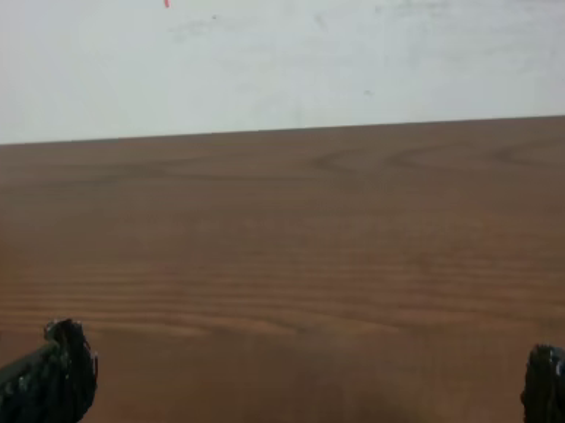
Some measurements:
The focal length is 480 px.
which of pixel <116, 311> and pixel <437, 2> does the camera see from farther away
pixel <437, 2>
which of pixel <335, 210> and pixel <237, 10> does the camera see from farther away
pixel <237, 10>
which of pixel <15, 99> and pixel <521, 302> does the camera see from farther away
pixel <15, 99>
